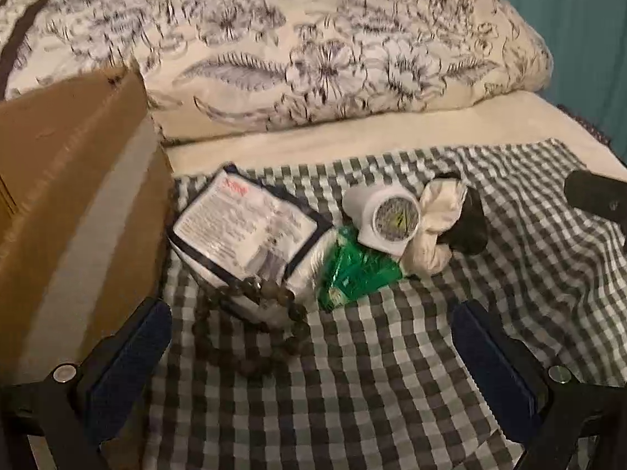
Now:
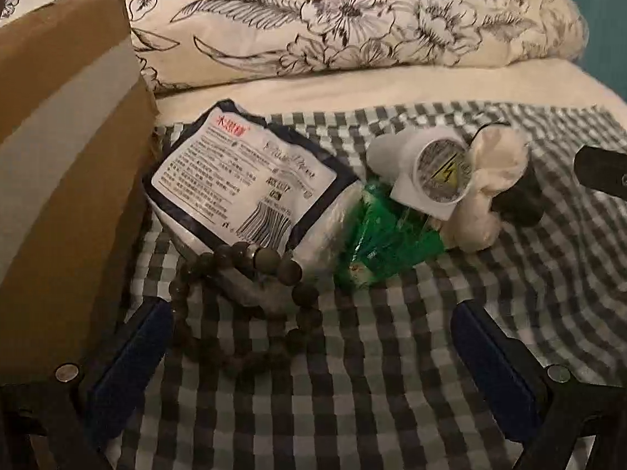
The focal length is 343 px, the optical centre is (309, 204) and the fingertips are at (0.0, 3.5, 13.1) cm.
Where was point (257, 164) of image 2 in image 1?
[257, 217]
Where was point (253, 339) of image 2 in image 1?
[260, 347]
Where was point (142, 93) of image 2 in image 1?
[161, 158]
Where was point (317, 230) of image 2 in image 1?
[304, 265]
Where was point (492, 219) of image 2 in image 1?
[442, 250]
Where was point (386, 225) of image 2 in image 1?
[355, 261]
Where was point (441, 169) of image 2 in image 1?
[393, 217]
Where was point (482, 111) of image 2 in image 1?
[441, 157]
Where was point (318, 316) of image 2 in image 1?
[307, 328]
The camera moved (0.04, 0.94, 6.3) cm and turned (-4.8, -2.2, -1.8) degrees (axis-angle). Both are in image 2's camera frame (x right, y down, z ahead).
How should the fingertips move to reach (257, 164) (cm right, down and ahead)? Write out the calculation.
In image 1: (257, 217)
Lens distortion: small
Corrected for the turn = (257, 217) rotated by (4.8, 2.2, 1.8) degrees = (270, 187)
Parallax in y = 187 − 164 = 23 px
Pixels from centre = 187 − 204 = -17 px
Depth = (focal length × move down − pixels from centre × move ahead) / parallax = (343 × 0.94 − (-17) × 6.3) / 23 = (322.42 − (-107.1)) / 23 = 429.52 / 23 = 18.7 cm
Right of the camera = (x − centre x) × depth / focal length = (257 − 309) × 18.7 / 343 = -2.8 cm
Down from the camera = (y − centre y) × depth / focal length = (164 − 204) × 18.7 / 343 = -2.2 cm
From the fingertips = (right, down, depth) − fingertips = (-2.8, -2.2, 18.7) − (0.0, 3.5, 13.1) = (-2.8, -5.7, 5.6) cm
Would closing now pinch that exact spot? no
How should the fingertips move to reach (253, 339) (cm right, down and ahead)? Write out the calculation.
In image 1: (260, 347)
Lens distortion: too large to triangulate
Depth by eye ≈ 16.1 cm
Right of the camera ≈ -2.8 cm
Down from the camera ≈ 6.8 cm
From the fingertips = (right, down, depth) − fingertips = (-2.8, 6.8, 16.1) − (0.0, 3.5, 13.1) = (-2.8, 3.3, 3.0) cm
Would closing now pinch that exact spot? no
